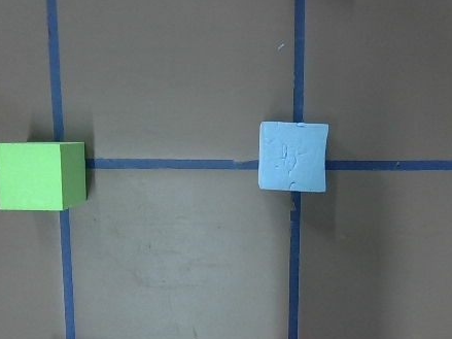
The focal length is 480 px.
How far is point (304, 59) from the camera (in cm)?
46.6
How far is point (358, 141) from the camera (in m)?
0.48
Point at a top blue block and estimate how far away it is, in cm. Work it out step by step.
Location: (292, 147)
Edge pixels: (291, 191), (294, 123)
Size in the image = sqrt((294 - 291)^2 + (191 - 123)^2) = 68 px
Actual size: about 6.0 cm
Distance = focal length * actual size / size in the image = 480 * 6.0 / 68 = 42.4 cm
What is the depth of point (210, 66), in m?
0.47
